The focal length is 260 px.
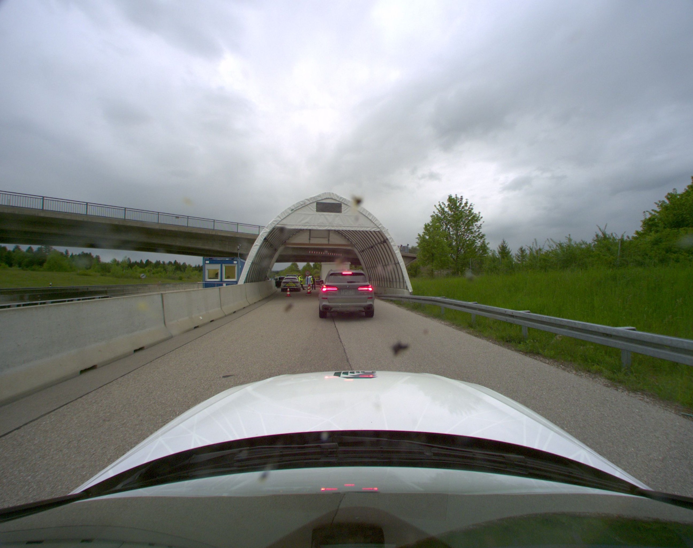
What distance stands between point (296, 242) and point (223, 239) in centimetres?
1122

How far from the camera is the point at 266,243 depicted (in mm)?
18546

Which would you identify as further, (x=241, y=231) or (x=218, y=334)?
(x=241, y=231)

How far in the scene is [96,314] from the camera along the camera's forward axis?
4.72 metres

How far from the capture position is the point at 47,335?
3.91 meters

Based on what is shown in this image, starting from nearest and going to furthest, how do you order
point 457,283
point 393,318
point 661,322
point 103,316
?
point 103,316 → point 661,322 → point 393,318 → point 457,283

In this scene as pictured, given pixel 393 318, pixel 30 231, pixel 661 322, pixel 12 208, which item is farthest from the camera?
pixel 30 231

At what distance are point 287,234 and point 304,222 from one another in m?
8.04

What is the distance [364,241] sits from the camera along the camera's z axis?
22822 millimetres

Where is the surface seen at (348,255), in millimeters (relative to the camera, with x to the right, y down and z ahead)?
(-482, -2756, 42281)

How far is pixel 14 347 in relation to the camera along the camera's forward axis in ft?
11.4

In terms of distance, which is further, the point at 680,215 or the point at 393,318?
the point at 680,215

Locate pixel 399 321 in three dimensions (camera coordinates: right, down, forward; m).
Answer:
(1.57, 1.59, 8.57)

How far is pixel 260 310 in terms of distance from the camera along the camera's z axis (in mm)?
11610

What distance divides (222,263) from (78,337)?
1501 centimetres

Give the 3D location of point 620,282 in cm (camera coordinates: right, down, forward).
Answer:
(770, 29, 743)

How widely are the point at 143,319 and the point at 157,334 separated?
511 millimetres

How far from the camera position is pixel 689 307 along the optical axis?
5.16m

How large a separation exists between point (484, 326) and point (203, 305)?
8.96 metres

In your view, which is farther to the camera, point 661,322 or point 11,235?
point 11,235

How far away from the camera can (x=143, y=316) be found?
5.87 m

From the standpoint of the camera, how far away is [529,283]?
385 inches

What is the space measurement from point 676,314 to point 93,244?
153 feet
